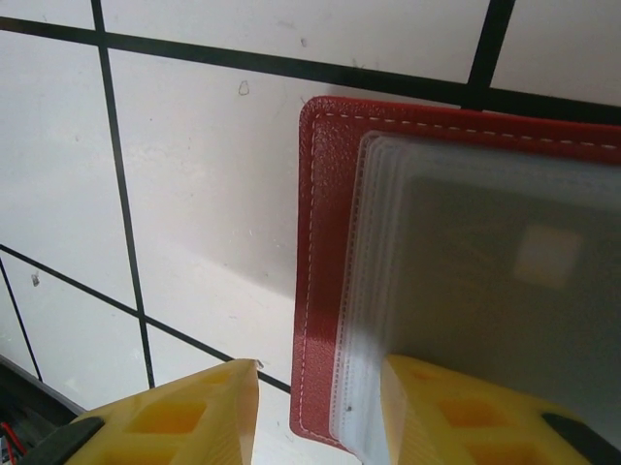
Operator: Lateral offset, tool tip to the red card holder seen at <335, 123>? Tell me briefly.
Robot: Maybe 0.3 cm to the right.
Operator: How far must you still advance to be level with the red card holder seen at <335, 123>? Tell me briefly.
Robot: 1.5 cm.
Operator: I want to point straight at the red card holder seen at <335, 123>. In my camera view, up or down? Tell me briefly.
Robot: Looks like up.
